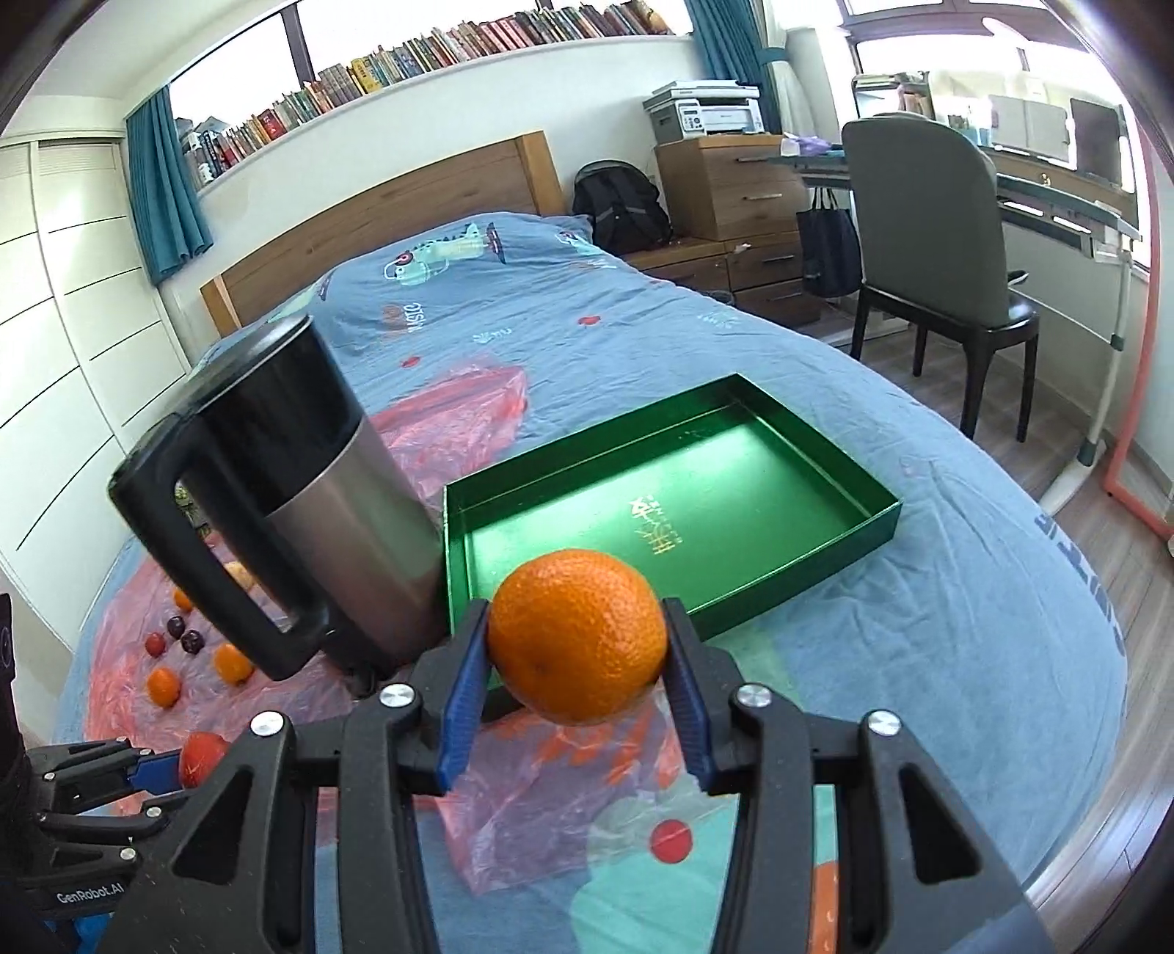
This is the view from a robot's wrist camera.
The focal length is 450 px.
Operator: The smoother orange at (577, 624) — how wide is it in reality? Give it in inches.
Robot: Around 1.6 in
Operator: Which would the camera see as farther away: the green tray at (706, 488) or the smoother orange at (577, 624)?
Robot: The green tray
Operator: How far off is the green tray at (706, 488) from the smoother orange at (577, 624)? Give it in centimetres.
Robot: Around 27.6 cm
